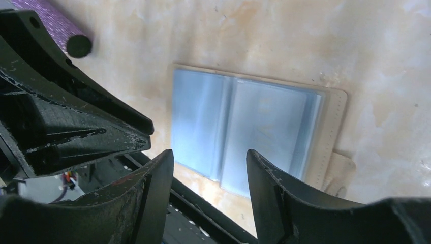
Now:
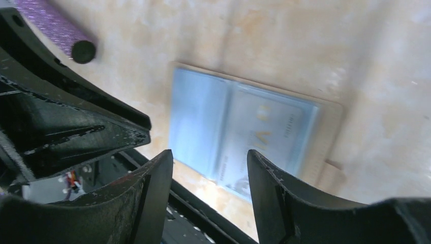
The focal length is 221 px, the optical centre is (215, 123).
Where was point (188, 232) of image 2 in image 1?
[183, 226]
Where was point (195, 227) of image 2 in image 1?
[190, 221]
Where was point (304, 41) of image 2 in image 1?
[297, 32]
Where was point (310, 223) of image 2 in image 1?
on the gripper
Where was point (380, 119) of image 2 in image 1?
[372, 108]
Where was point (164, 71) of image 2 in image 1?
[159, 65]
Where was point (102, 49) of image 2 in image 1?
[98, 43]
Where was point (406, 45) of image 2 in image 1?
[397, 34]
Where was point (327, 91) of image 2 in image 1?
[319, 81]
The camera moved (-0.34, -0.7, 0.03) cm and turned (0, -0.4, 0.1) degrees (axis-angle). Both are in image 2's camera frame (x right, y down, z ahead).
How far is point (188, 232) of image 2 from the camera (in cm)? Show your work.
Same point in image 1: (183, 226)
Lens distortion: small
With the camera's turn undone = (183, 226) rotated by (0, 0.4, -0.1) degrees = (185, 226)
Parallax in y = 226 − 232 = -6 px, too small to triangulate
Depth ≈ 25.3 cm
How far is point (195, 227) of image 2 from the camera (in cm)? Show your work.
Same point in image 1: (190, 221)
Lens distortion: small
With the camera's turn undone = (190, 221) rotated by (0, 0.4, -0.1) degrees = (192, 221)
Parallax in y = 221 − 227 = -6 px, too small to triangulate
Depth ≈ 24.6 cm
